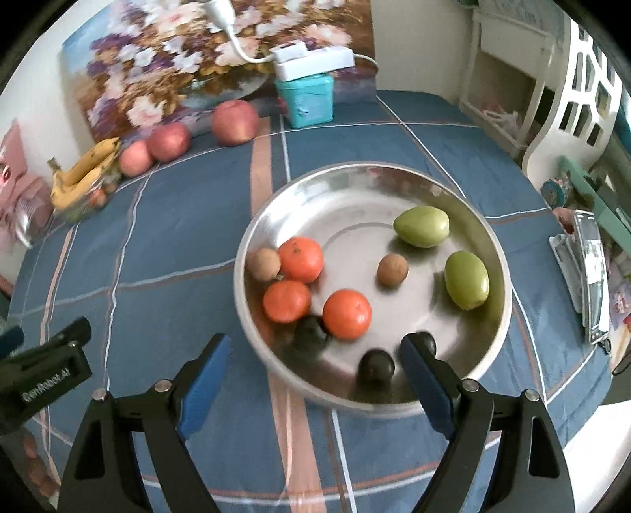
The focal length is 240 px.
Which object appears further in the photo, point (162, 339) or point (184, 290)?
point (184, 290)

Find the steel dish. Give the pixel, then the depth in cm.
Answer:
[494,244], 17.1 cm

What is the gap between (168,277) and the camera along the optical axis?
8.63 inches

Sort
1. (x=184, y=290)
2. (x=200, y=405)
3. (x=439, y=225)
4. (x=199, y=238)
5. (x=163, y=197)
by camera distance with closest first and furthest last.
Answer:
1. (x=200, y=405)
2. (x=439, y=225)
3. (x=184, y=290)
4. (x=199, y=238)
5. (x=163, y=197)

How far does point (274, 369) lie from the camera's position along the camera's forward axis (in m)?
0.143

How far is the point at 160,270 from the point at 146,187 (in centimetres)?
18.5

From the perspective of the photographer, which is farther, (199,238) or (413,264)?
(199,238)

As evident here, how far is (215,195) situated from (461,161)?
0.334 meters

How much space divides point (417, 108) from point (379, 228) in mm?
330

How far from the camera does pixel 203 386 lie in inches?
2.96

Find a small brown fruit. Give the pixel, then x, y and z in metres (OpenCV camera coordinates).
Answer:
[263,263], at (-0.038, -0.005, 0.176)

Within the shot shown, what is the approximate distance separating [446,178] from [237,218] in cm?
25.3

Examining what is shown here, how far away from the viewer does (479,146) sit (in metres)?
0.296

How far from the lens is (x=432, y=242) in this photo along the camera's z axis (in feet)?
0.631

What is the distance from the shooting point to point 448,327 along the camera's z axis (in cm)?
17.3

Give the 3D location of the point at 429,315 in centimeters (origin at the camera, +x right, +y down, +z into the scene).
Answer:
(9.5, 3.7, 18.2)

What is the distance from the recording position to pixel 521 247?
20.2 cm

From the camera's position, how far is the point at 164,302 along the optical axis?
20.6 cm

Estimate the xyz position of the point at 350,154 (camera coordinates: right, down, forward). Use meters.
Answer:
(0.046, -0.147, 0.279)
